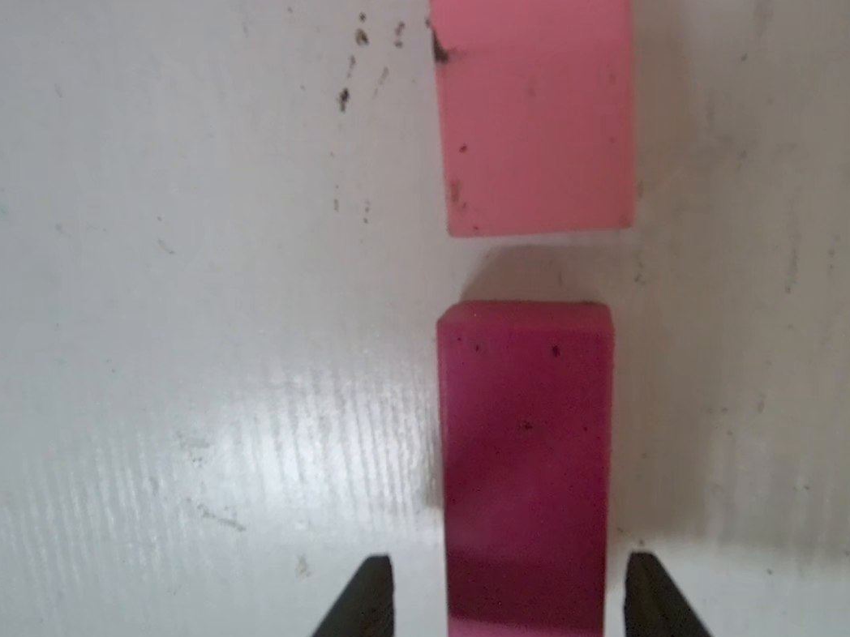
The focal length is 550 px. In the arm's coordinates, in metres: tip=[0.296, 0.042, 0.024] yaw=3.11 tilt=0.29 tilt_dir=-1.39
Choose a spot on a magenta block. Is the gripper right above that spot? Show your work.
Magenta block: at (523, 471)
Where the gripper would land: (501, 585)
Error right in the picture ≈ 0.003 m
Error up in the picture ≈ 0.021 m
Picture right, in the arm's axes = (cos(yaw), sin(yaw)) = (cos(3.11), sin(3.11)) = (-1.000, 0.032)
Picture up, in the arm's axes = (-sin(yaw), cos(yaw)) = (-0.032, -1.000)
Move = error right × picture right + error up × picture up = 0.003 × (-1.000, 0.032) + 0.021 × (-0.032, -1.000) = (-0.004, -0.021) m
Target = tip + move = (0.296, 0.042) + (-0.004, -0.021) = (0.292, 0.021) m
Distance to move = √((-0.004)² + (-0.021)²) = 0.021 m
Lined up (within 0.02 m)? 0.021 ≥ 0.02, so no
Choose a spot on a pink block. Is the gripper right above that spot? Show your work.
Pink block: at (531, 25)
Where the gripper would land: (501, 585)
Error right in the picture ≈ 0.004 m
Error up in the picture ≈ 0.088 m
Picture right, in the arm's axes = (cos(yaw), sin(yaw)) = (cos(3.11), sin(3.11)) = (-1.000, 0.032)
Picture up, in the arm's axes = (-sin(yaw), cos(yaw)) = (-0.032, -1.000)
Move = error right × picture right + error up × picture up = 0.004 × (-1.000, 0.032) + 0.088 × (-0.032, -1.000) = (-0.007, -0.088) m
Target = tip + move = (0.296, 0.042) + (-0.007, -0.088) = (0.289, -0.046) m
Distance to move = √((-0.007)² + (-0.088)²) = 0.088 m
Lined up (within 0.02 m)? 0.088 ≥ 0.02, so no
